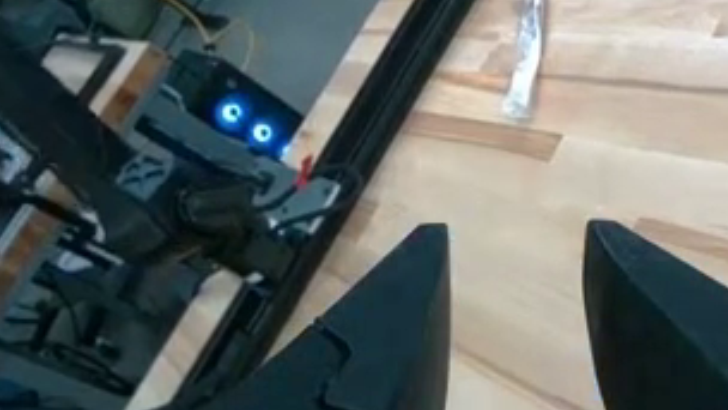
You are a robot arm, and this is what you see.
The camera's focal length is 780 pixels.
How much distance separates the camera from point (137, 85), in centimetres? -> Approximately 155.9 cm.
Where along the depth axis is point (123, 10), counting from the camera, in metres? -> It's 4.365 m away.
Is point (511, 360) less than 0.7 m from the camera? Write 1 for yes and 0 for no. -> 1
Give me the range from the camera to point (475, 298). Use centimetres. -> That's 53.5 cm.
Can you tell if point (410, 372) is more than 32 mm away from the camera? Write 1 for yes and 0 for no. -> 1
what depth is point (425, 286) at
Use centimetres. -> Point (425, 286) sits about 8.4 cm away.
